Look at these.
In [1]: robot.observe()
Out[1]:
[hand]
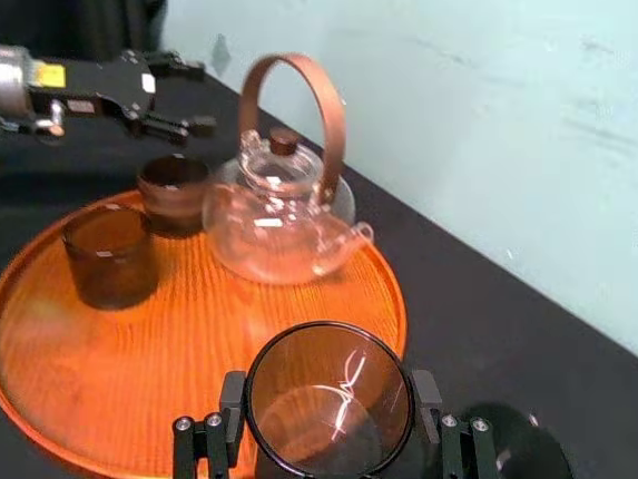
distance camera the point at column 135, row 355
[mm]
321
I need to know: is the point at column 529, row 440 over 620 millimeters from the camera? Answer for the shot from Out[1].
no
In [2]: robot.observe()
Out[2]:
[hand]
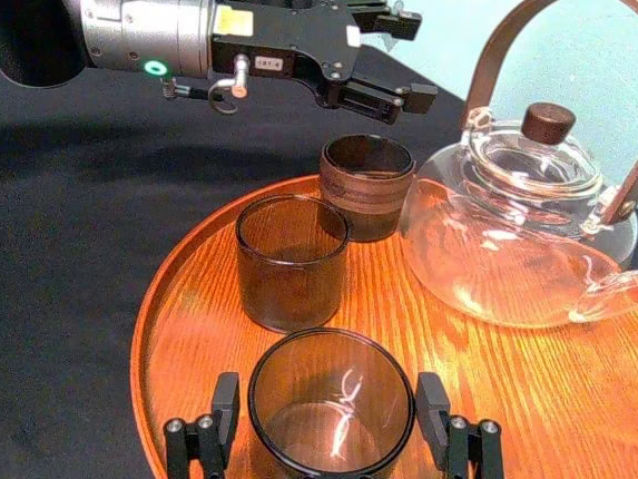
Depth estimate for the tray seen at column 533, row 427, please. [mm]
228
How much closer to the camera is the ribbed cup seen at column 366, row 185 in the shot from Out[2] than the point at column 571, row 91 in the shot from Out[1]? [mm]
71
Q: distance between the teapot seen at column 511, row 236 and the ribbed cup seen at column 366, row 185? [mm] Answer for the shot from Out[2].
105
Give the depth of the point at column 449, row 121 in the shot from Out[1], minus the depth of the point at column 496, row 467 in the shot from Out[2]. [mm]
347
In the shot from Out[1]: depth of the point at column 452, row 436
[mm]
148
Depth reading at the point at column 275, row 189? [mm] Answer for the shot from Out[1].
367
